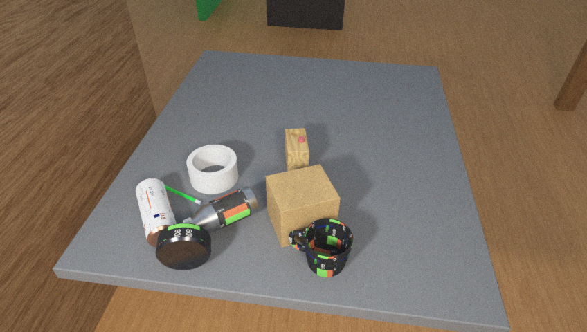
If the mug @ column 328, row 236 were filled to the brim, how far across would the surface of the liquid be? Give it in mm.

74

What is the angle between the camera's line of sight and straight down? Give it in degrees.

49

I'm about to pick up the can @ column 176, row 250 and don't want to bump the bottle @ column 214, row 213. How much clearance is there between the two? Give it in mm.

22

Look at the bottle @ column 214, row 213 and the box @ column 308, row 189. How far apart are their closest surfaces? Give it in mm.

19

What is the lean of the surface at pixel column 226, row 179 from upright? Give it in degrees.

0

